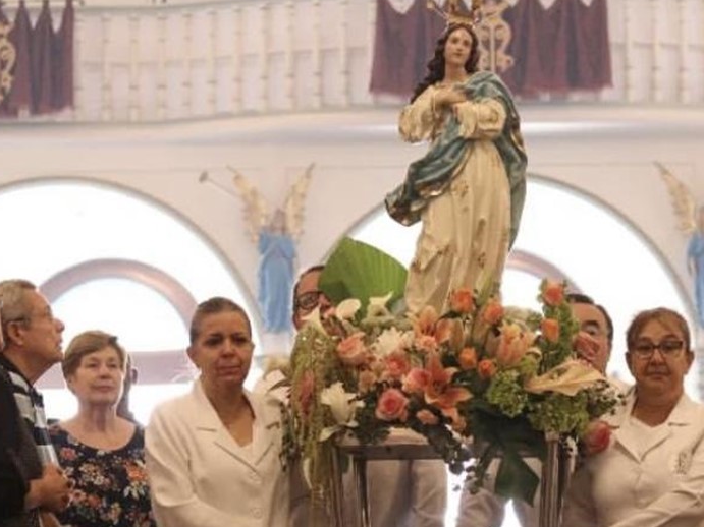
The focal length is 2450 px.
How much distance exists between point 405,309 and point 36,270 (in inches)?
623

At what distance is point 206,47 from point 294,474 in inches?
573

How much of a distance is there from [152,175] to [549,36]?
12.7 feet

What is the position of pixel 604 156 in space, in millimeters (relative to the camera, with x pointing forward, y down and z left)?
(22030, -970, -2280)

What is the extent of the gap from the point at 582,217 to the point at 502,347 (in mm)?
15364

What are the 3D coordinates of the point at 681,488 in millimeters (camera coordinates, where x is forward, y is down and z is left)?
(7469, 691, -1006)

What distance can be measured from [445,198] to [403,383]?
4.02 ft

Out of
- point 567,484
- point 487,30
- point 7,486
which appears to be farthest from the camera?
point 487,30

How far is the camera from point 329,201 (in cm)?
2206

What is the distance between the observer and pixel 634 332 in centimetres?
763

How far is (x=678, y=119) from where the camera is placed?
21.4m

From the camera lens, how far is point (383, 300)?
303 inches

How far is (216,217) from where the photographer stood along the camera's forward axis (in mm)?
22203

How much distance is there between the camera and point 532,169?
2200 centimetres

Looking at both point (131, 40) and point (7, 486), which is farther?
point (131, 40)

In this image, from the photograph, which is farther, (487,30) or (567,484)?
(487,30)

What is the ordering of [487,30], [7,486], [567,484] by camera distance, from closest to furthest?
[7,486]
[567,484]
[487,30]

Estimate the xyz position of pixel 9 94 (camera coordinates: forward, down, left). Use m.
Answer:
(21.77, -1.50, 3.02)

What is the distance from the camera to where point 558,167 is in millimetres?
22035

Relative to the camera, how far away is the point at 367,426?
7339 millimetres

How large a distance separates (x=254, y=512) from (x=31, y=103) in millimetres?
14697

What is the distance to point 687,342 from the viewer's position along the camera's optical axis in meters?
7.66

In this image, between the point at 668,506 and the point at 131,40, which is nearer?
the point at 668,506
